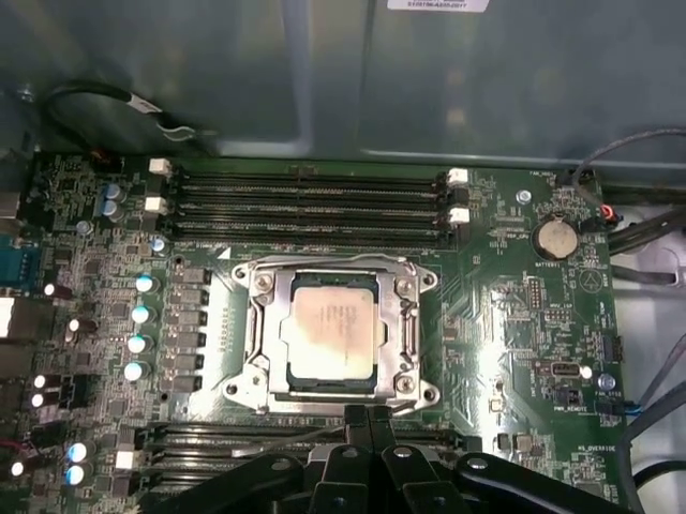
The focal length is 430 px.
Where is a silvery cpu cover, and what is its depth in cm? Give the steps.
Location: (398, 322)
Edge pixels: (324, 403), (326, 257)
Size in the image = √((326 - 324)² + (403 - 257)²) = 146 px
Actual size ≈ 6.9 cm
Depth = focal length × actual size / size in the image = 430 × 6.9 / 146 = 20.3 cm
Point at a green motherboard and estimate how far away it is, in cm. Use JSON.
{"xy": [504, 322], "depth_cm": 21.1}
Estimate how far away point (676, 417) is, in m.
0.217
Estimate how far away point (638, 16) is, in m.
0.127
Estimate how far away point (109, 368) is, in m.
0.202
